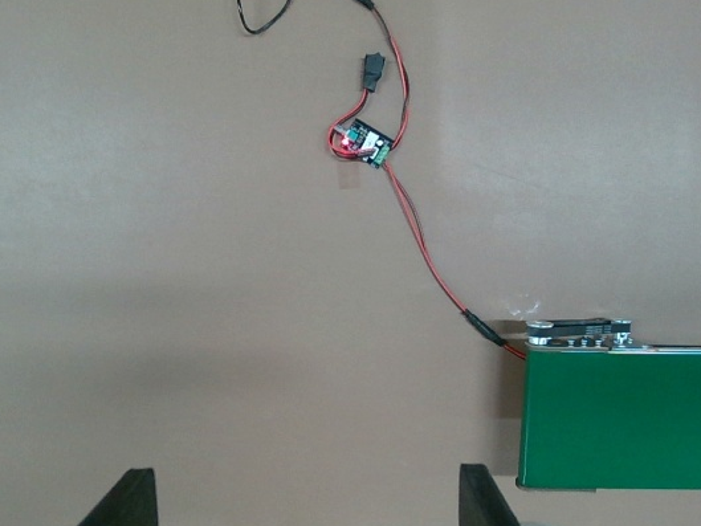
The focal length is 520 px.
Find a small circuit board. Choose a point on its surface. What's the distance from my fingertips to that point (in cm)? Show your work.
Where the fingertips would meet: at (311, 478), depth ≈ 16.4 cm
Small circuit board: at (361, 138), depth ≈ 55.0 cm
Forward = object depth - fingertip depth = 55.0 - 16.4 = 38.6 cm
Right of the fingertips ≈ 2.9 cm
Down from the fingertips ≈ -21.8 cm
Total distance = √(forward² + right² + down²) = √(38.6² + 2.9² + (-21.8)²) = 44.4 cm
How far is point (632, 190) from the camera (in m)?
0.57
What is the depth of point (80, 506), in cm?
61.7
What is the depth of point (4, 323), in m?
0.59
